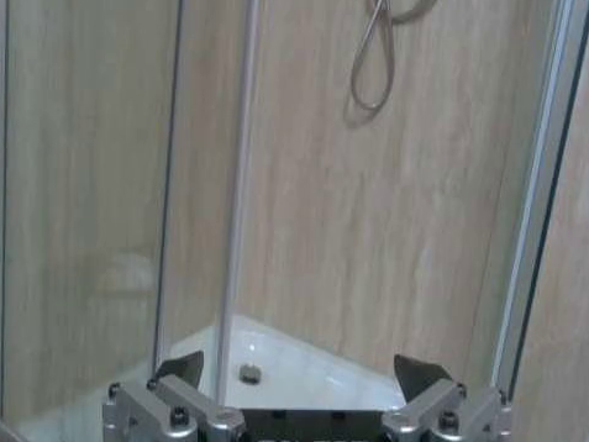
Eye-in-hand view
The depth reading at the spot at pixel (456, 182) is 1149 mm.
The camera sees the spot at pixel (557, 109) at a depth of 695 mm.
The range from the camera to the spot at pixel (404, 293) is 1214 mm.
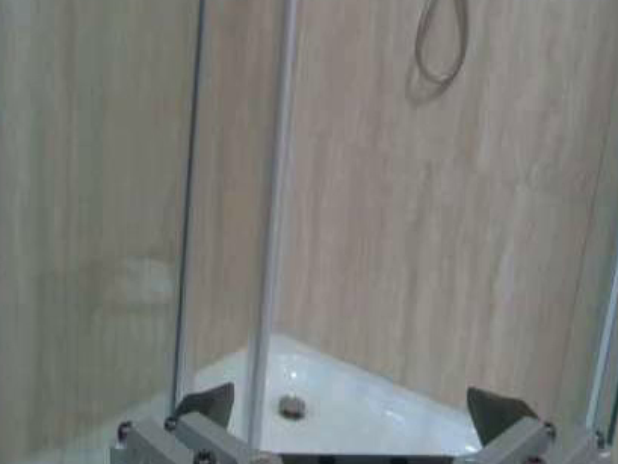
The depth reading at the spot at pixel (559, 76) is 1082 mm.
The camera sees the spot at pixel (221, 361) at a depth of 551 mm.
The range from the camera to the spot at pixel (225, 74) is 516 mm.
